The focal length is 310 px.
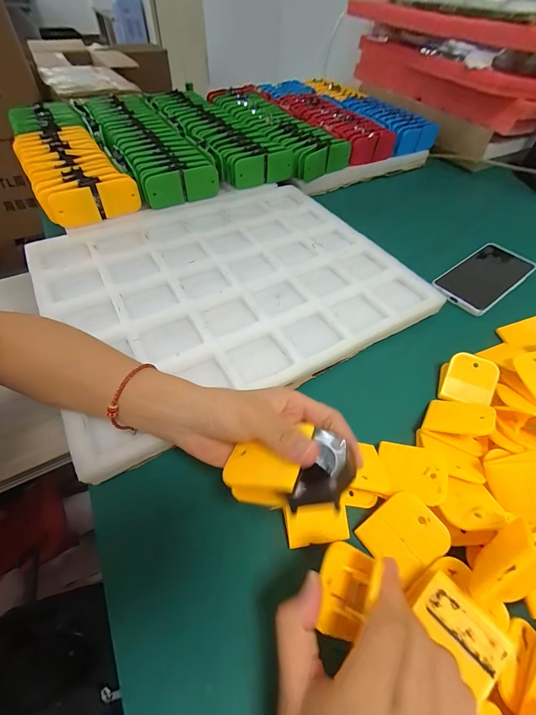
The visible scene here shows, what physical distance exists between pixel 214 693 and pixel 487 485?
24.8 centimetres

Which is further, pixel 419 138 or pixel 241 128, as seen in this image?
pixel 419 138

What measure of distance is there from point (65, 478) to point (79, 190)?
0.53 m

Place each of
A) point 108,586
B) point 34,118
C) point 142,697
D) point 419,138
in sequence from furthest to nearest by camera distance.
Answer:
point 419,138
point 34,118
point 108,586
point 142,697

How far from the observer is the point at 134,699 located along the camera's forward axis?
0.651 feet

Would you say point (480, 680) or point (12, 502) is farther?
point (12, 502)

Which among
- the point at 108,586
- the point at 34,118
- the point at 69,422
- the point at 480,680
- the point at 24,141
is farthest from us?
the point at 34,118

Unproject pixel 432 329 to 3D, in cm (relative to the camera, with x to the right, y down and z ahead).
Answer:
(21.0, -3.6, 39.3)

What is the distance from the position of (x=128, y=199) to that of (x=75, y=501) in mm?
557

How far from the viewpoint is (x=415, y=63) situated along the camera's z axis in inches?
28.18

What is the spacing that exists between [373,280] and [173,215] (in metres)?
0.32

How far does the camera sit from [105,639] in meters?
0.29

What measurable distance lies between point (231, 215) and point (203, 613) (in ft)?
1.63

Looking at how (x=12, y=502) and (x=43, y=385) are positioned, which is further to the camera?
(x=12, y=502)

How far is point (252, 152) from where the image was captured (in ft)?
1.68

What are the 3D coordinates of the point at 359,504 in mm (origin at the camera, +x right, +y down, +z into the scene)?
(77, 123, 257)

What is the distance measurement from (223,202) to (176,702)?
0.57 m

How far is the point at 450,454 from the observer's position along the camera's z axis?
26.7 centimetres

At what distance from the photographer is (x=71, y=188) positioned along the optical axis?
1.354 feet

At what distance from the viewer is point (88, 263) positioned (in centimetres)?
40.4

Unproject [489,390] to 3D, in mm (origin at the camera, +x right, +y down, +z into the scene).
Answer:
(228, 34, 317)

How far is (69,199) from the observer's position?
404 millimetres

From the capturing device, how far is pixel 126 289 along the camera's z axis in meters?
0.37
